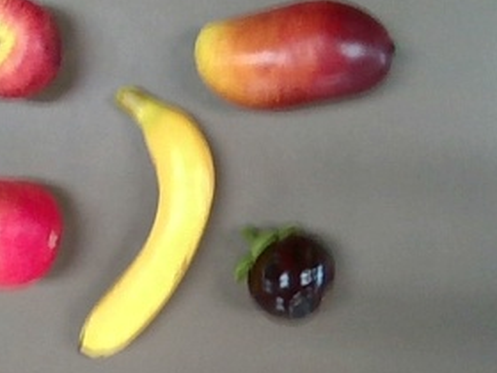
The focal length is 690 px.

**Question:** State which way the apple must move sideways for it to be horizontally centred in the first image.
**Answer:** right

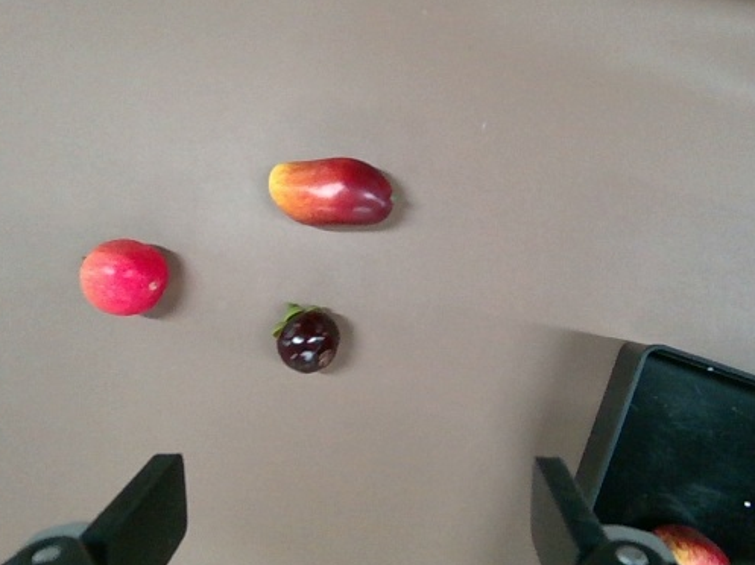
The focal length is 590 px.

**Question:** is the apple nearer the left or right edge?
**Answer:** right

